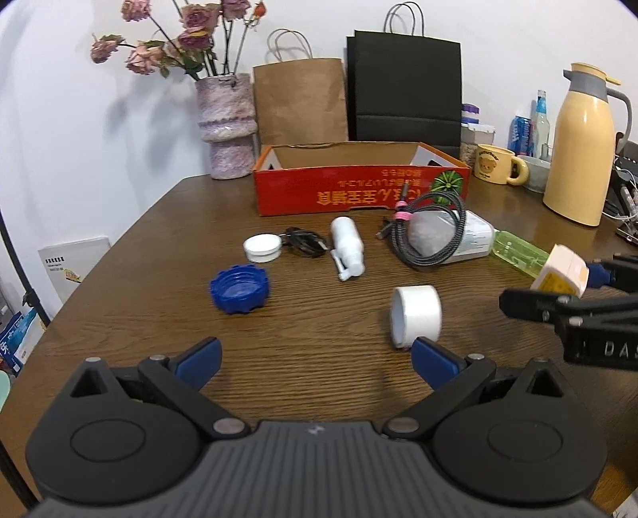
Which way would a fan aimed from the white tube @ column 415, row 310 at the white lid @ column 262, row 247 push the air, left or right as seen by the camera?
left
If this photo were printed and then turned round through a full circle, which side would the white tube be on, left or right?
right
